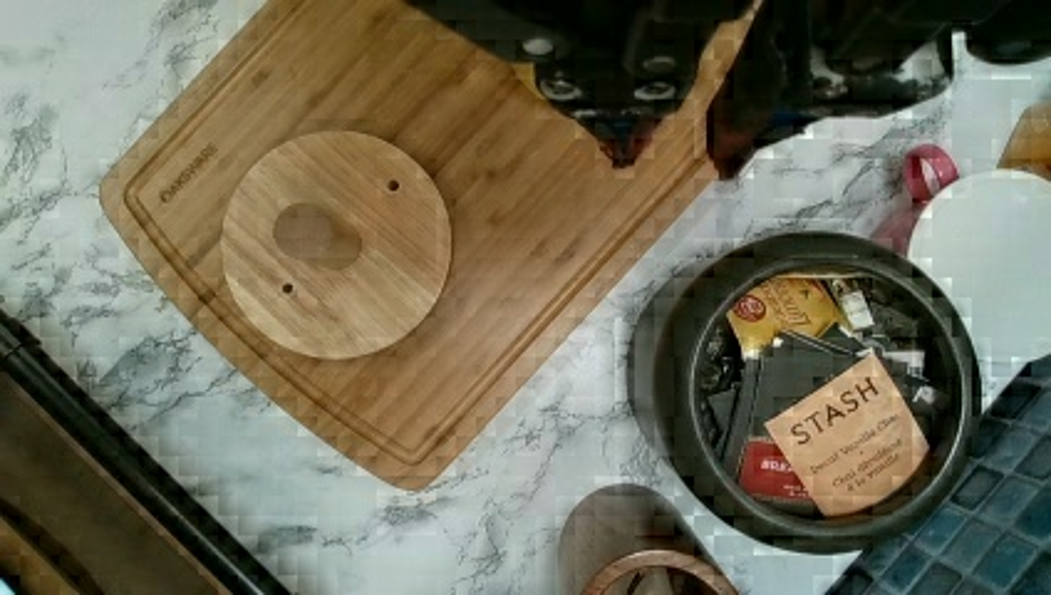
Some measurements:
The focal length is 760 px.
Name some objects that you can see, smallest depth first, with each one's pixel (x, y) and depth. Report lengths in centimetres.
- black round canister: [665, 375], 38.7 cm
- brown cylindrical container: [628, 539], 40.1 cm
- round wooden lid: [335, 244], 42.5 cm
- white round lid: [985, 239], 44.7 cm
- pink object: [928, 169], 46.1 cm
- wooden cutting board: [544, 226], 50.1 cm

